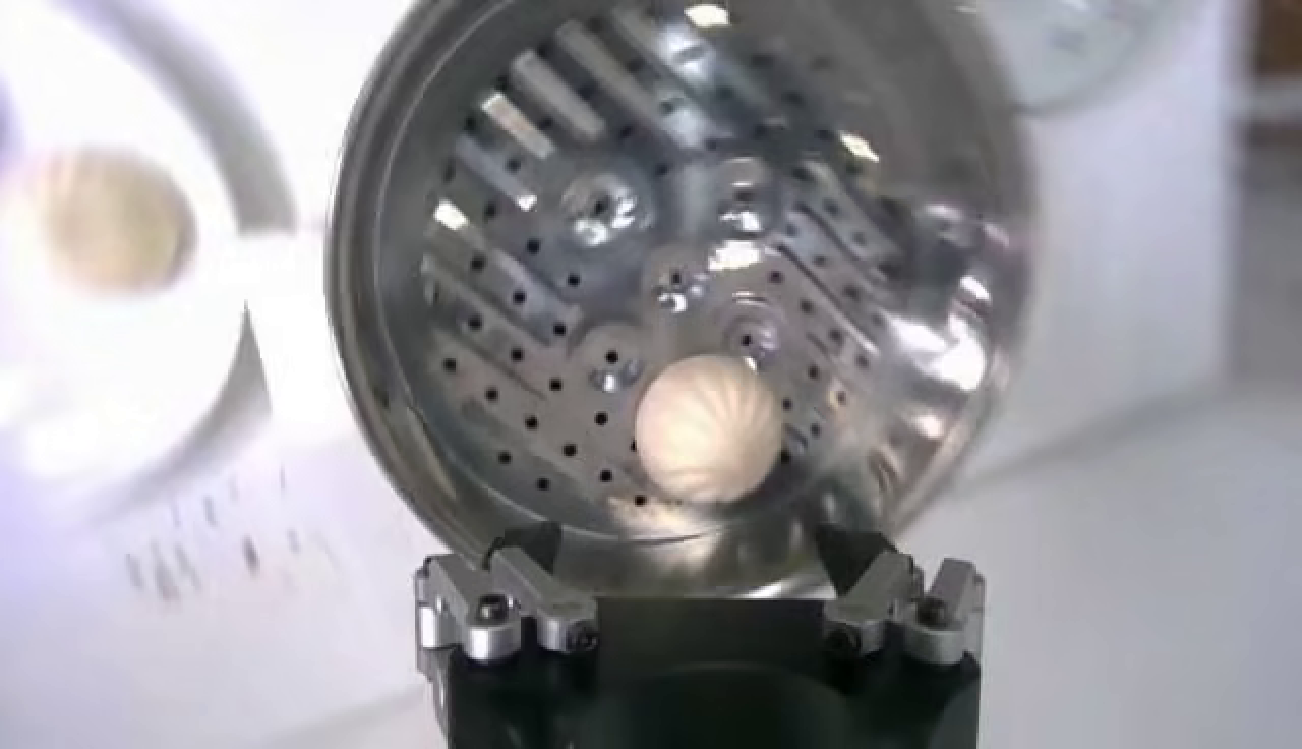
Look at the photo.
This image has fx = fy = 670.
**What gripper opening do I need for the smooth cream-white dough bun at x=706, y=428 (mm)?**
Roughly 76 millimeters.

